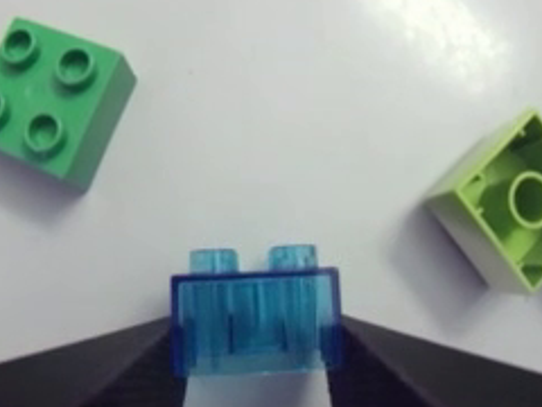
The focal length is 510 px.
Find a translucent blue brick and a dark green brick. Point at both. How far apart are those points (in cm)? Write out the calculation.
Translucent blue brick: at (258, 317), depth ≈ 9.3 cm
Dark green brick: at (48, 100), depth ≈ 10.8 cm
Offset in the image plane ≈ 6.5 cm
Depth offset = 10.8 − 9.3 = 1.5 cm
Total distance = √(offset in the image plane² + depth offset²) = √(6.5² + 1.5²) = 6.7 cm
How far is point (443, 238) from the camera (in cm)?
12.7
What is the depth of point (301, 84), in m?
0.130
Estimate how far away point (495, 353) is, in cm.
12.3
